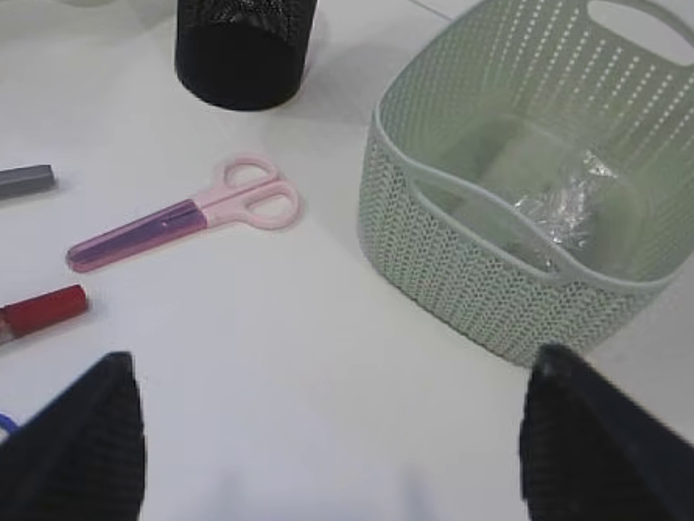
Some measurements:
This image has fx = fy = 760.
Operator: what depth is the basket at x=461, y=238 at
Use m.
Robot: About 0.323 m.
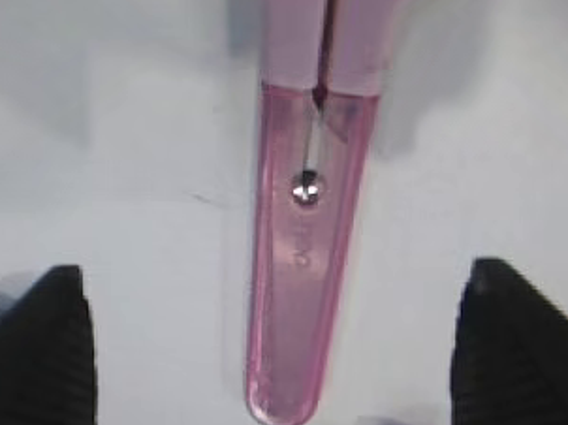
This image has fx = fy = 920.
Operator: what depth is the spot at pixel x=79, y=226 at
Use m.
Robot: About 0.165 m.
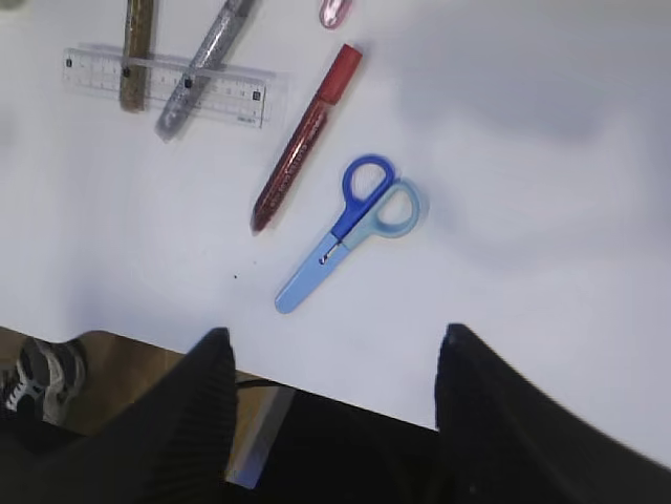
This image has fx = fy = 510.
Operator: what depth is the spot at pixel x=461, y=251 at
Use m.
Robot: About 0.297 m.
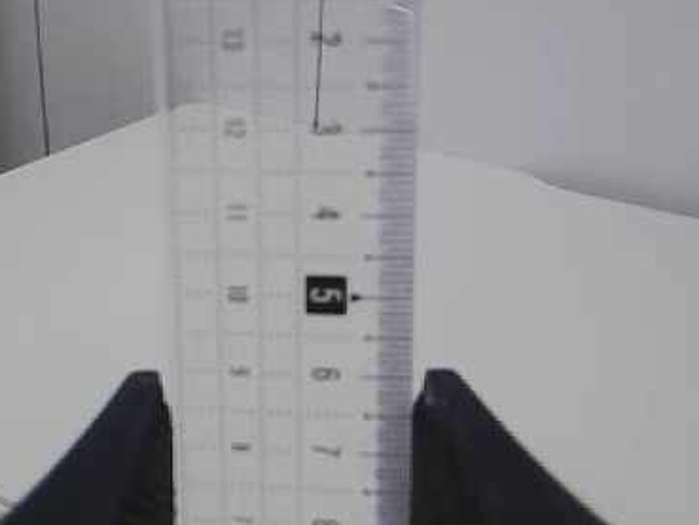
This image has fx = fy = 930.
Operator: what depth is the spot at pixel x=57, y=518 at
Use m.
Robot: About 0.084 m.
